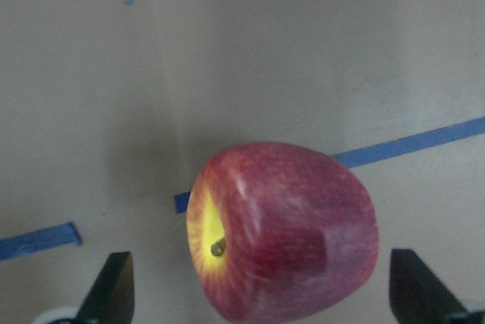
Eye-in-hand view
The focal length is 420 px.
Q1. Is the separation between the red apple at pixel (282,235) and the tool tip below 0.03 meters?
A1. yes

